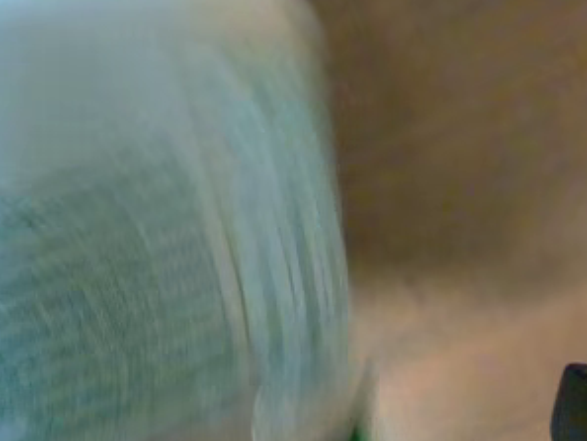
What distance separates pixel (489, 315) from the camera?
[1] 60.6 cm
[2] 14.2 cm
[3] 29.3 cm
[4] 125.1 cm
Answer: 2
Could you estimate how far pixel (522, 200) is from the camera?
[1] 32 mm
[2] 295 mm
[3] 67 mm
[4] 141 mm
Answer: 4
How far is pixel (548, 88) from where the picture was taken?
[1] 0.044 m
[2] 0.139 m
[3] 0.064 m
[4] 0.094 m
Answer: 2
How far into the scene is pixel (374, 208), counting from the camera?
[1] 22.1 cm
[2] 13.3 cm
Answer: 2
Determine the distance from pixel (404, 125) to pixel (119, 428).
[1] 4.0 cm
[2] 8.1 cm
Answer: 2
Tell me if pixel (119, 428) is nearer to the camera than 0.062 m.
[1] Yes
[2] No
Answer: 2
